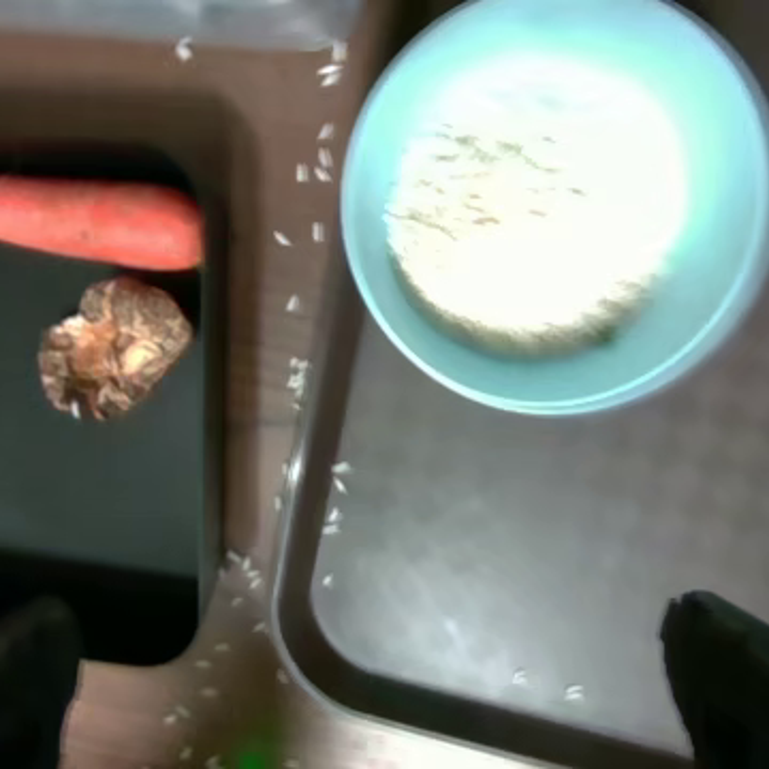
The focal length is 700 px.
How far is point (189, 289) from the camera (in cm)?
25.5
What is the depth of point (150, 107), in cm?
25.3
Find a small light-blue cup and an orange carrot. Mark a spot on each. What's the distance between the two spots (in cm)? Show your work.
Small light-blue cup: at (639, 39), depth ≈ 19.5 cm
Orange carrot: at (114, 223), depth ≈ 23.5 cm
Gap across the image ≈ 16.9 cm
Depth gap = 23.5 − 19.5 = 4.0 cm
Total distance = √(gap across the image² + depth gap²) = √(16.9² + 4.0²) = 17.4 cm
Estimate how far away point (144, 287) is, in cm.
24.5
